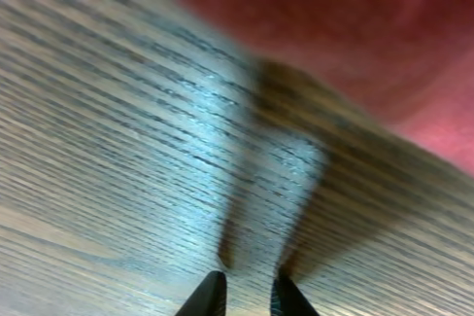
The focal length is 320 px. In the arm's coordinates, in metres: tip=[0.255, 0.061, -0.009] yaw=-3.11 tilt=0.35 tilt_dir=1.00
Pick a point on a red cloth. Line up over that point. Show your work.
Red cloth: at (445, 63)
Where the gripper would land: (250, 277)
Error right in the image ≈ 0.028 m
Error up in the image ≈ 0.071 m
Image right, in the arm's axes = (cos(yaw), sin(yaw)) = (cos(-3.11), sin(-3.11)) = (-1.000, -0.032)
Image up, in the arm's axes = (-sin(yaw), cos(yaw)) = (0.032, -1.000)
Move = error right × image right + error up × image up = 0.028 × (-1.000, -0.032) + 0.071 × (0.032, -1.000) = (-0.026, -0.072) m
Target = tip + move = (0.255, 0.061) + (-0.026, -0.072) = (0.229, -0.011) m
Distance to move = √((-0.026)² + (-0.072)²) = 0.077 m
Lined up before moving (within 0.02 m)? 0.077 ≥ 0.02, so no
